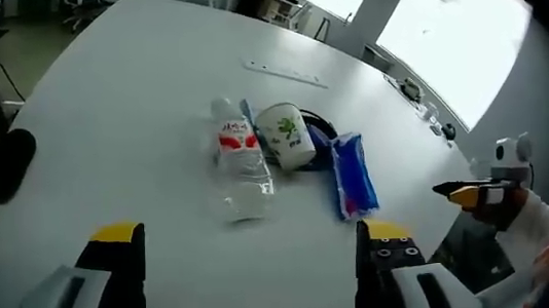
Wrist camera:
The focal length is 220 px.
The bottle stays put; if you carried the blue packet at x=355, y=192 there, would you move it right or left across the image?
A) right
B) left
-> B
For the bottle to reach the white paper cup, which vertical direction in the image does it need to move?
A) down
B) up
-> B
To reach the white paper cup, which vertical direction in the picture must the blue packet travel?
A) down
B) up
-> B
